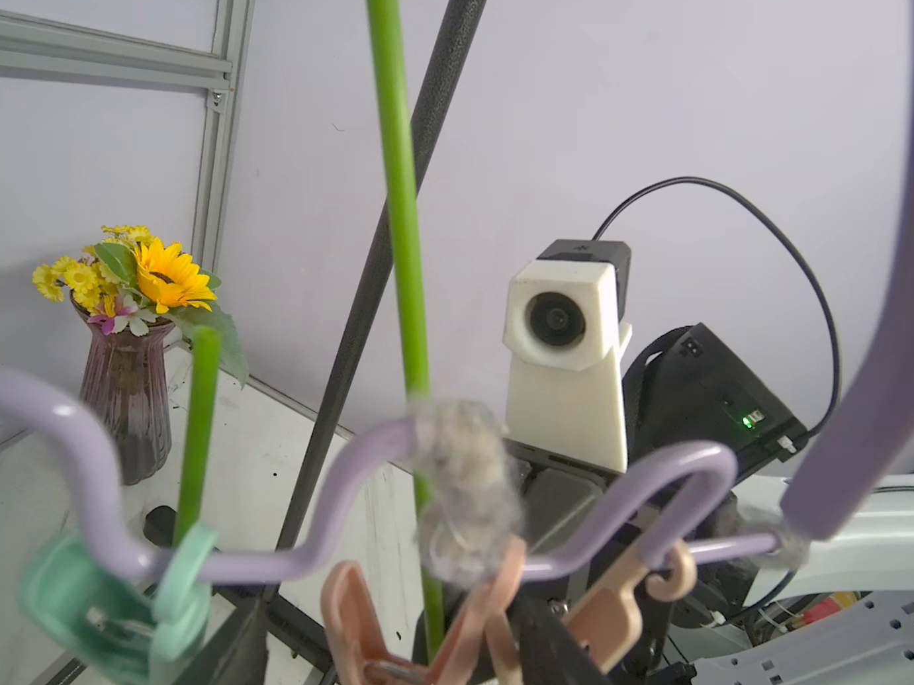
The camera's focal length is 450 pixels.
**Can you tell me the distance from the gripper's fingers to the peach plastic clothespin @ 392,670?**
13mm away.

